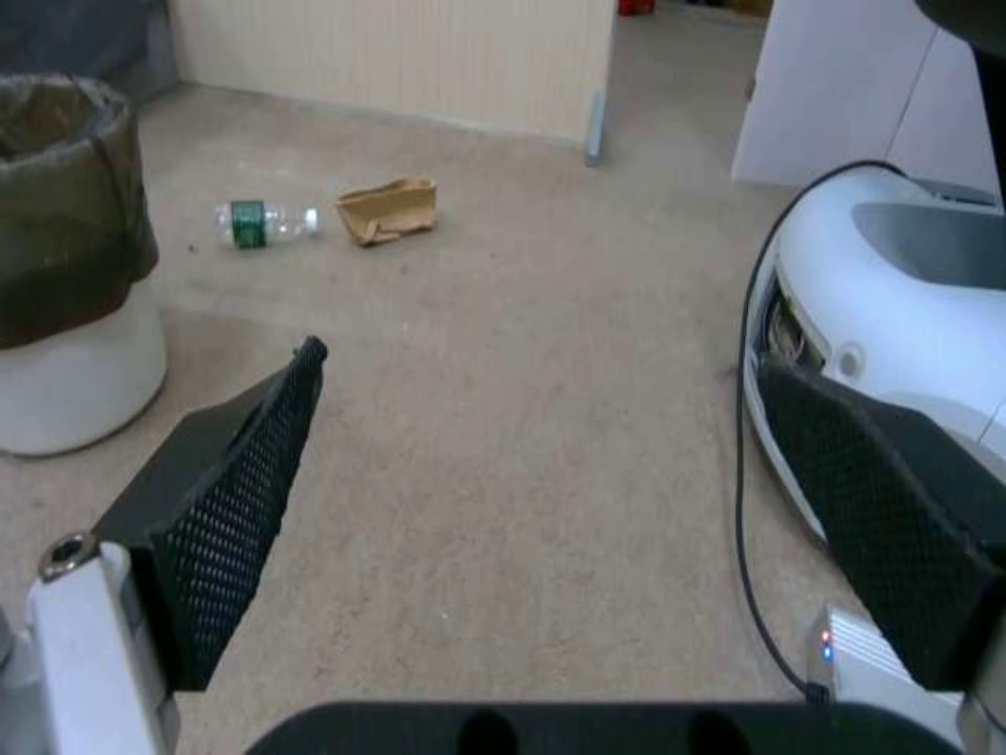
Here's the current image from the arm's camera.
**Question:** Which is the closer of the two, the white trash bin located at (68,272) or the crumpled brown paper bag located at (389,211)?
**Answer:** white trash bin

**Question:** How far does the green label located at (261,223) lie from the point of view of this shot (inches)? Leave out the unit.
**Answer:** 35.9

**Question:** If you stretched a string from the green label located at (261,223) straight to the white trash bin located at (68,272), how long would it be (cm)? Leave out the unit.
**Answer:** 42.2

